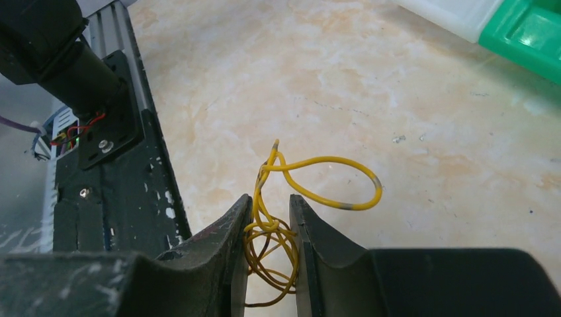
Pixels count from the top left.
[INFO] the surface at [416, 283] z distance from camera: 0.03 meters.
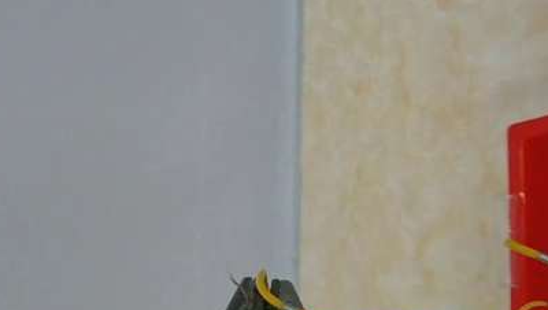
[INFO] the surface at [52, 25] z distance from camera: 0.50 meters.
